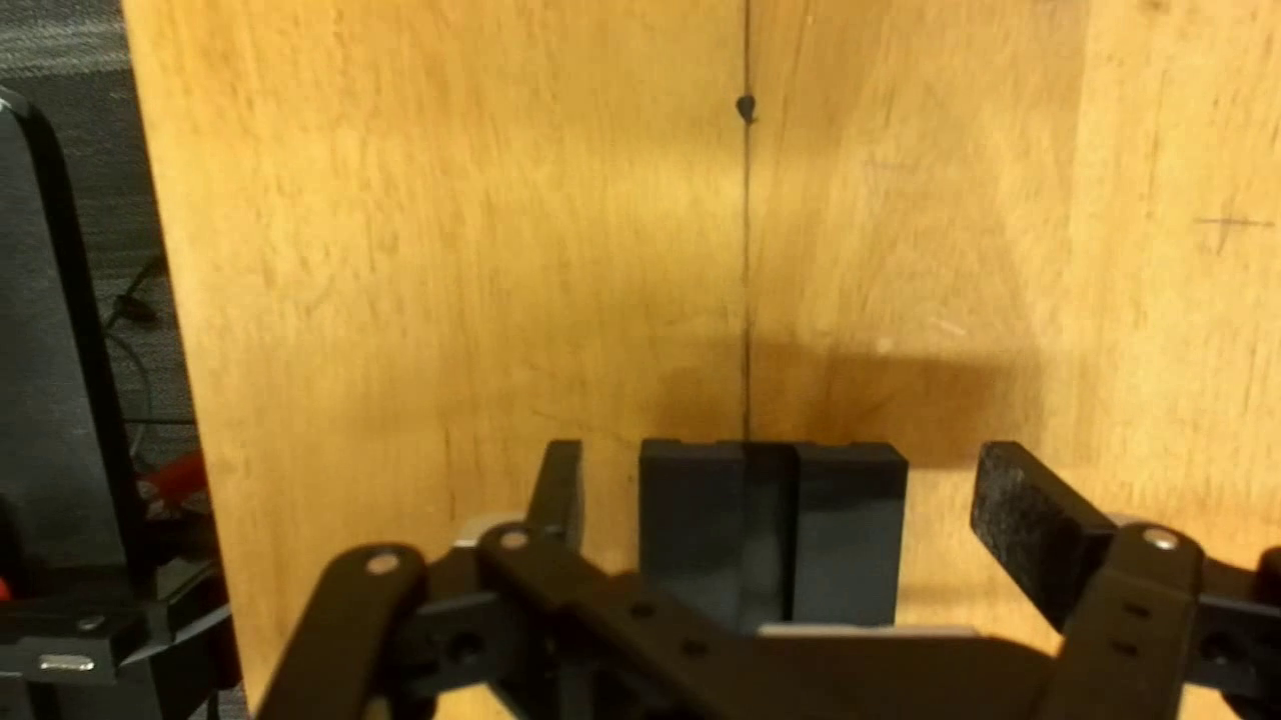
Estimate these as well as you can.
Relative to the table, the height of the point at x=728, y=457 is 0.7 in.
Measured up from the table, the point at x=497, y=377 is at 0.0 in.
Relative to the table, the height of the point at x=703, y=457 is 0.7 in.
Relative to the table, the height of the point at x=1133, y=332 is 0.0 in.
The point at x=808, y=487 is 0.8 in above the table.
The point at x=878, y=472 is 0.8 in above the table.
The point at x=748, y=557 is 0.6 in above the table.
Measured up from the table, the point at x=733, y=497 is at 0.7 in.
